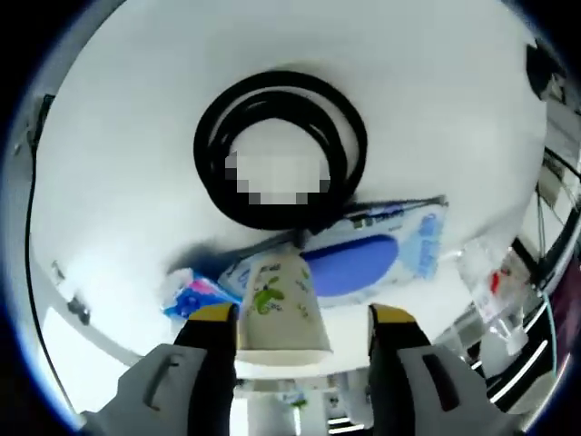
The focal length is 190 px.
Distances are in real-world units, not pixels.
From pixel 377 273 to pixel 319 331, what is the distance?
10.4cm

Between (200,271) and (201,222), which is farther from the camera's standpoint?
(200,271)

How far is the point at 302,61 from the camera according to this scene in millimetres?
84

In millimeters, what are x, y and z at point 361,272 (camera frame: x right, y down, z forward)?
(61, 49, 181)

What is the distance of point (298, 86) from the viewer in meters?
0.09

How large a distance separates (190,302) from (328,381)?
303.8 centimetres

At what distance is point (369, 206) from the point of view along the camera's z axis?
0.15 m

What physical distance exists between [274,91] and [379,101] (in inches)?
2.64

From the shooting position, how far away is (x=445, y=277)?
0.24 meters

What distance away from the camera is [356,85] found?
94 millimetres

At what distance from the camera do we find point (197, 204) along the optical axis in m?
0.14

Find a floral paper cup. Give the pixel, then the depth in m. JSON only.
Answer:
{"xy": [280, 304], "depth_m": 0.114}

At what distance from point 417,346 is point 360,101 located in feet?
0.45

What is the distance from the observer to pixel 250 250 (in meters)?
0.17

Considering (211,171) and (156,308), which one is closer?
(211,171)

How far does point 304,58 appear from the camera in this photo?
83 mm

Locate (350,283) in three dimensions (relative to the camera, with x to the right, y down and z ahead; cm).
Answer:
(5.4, 6.5, 19.1)

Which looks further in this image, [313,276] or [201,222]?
[313,276]
